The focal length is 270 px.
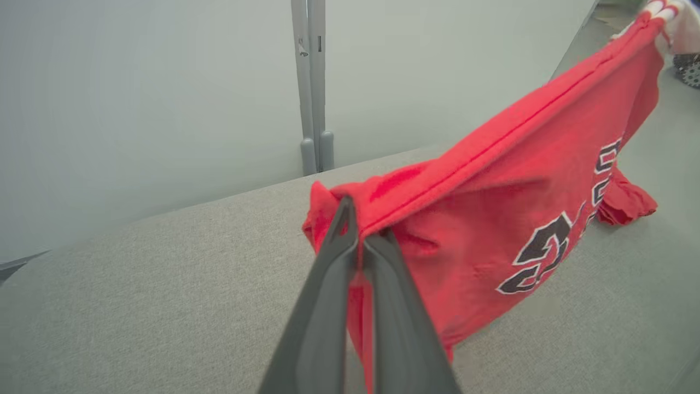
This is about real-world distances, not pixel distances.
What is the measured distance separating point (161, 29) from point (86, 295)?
1.456 ft

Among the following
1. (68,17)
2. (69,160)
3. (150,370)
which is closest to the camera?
(150,370)

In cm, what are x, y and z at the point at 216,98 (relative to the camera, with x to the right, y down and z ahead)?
(-29.7, -19.5, 58.2)

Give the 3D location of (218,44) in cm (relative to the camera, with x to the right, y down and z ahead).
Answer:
(-26.1, -28.0, 51.2)

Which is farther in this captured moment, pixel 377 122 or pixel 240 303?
pixel 377 122

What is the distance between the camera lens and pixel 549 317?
33.0 centimetres

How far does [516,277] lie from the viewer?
0.669 feet

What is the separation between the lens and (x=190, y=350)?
28.0 cm

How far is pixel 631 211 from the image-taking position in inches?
16.64

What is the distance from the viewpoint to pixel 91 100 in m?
0.482

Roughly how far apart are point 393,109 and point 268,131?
387 millimetres

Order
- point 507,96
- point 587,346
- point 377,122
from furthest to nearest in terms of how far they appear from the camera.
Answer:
point 507,96, point 377,122, point 587,346

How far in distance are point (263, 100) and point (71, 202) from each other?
514 mm

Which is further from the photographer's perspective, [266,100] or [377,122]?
[377,122]

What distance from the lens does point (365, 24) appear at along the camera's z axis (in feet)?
2.021

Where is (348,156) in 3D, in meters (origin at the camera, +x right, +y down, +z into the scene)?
(-0.009, -0.102, 0.894)

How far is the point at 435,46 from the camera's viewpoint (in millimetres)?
734

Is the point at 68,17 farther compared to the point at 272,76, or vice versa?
the point at 272,76

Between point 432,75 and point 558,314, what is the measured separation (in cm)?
68.8

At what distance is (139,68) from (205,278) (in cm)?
42.9

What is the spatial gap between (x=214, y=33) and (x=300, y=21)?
0.570 ft

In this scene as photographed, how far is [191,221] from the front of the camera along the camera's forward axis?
0.408 metres

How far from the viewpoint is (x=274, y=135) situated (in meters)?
0.707
